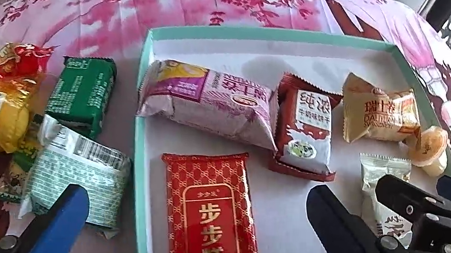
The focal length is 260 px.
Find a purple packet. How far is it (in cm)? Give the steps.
Pixel: (210, 104)
Opposite edges: (143, 83), (269, 117)
Apparent span = sqrt((269 - 143)**2 + (117 - 83)**2) = 131 px
Real span ~ 8.8 cm
Distance from the camera = focal length * real span / apparent span = 260 * 8.8 / 131 = 17.5 cm
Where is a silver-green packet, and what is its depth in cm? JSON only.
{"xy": [77, 173], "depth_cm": 13.7}
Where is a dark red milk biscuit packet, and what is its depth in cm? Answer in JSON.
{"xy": [303, 126], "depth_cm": 17.2}
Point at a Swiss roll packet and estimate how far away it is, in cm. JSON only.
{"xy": [378, 113], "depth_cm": 17.0}
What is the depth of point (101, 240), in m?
0.149
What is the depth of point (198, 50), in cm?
23.0
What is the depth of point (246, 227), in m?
0.147
